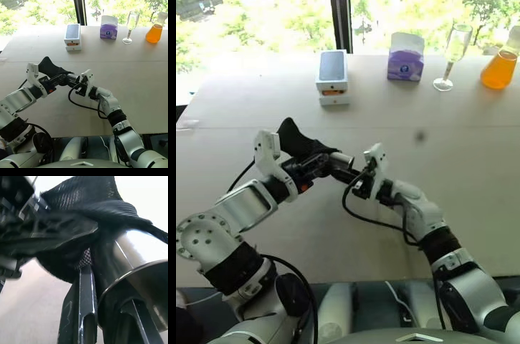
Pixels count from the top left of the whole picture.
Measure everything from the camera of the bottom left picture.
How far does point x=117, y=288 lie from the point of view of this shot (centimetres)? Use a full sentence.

From the lens, point x=117, y=288 is about 6.2 centimetres away.

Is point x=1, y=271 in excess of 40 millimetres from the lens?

Yes

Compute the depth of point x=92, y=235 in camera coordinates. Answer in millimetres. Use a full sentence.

Seen from the camera, point x=92, y=235 lies at a depth of 81 millimetres.

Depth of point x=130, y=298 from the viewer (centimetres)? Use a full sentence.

Point x=130, y=298 is at a depth of 5.7 centimetres.

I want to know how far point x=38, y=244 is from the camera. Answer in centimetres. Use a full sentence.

The estimated depth of point x=38, y=244 from the camera is 8.9 centimetres.

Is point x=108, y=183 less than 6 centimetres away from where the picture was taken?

No

